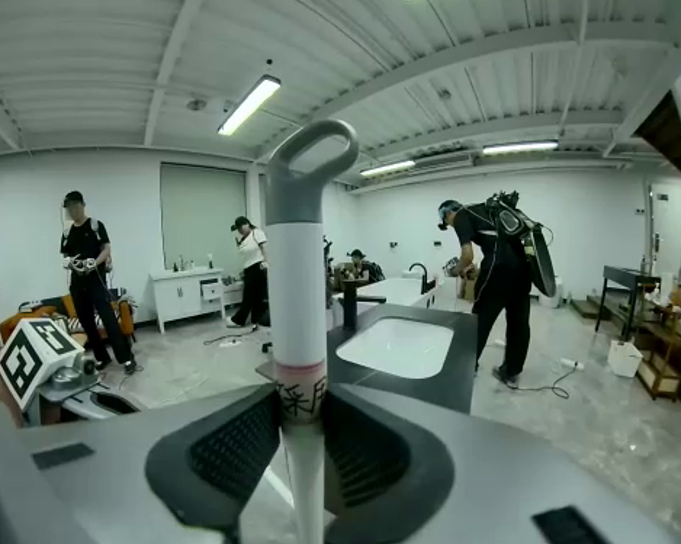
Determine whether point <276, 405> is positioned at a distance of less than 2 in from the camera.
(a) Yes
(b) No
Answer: (b) No
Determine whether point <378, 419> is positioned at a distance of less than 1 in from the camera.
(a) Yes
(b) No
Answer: (b) No
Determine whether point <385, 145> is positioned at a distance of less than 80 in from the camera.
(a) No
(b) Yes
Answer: (a) No
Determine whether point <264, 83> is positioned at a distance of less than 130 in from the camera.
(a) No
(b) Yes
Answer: (b) Yes
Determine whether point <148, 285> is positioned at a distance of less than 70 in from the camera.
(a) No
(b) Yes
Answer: (a) No
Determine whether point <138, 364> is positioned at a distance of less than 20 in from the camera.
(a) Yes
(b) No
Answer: (b) No
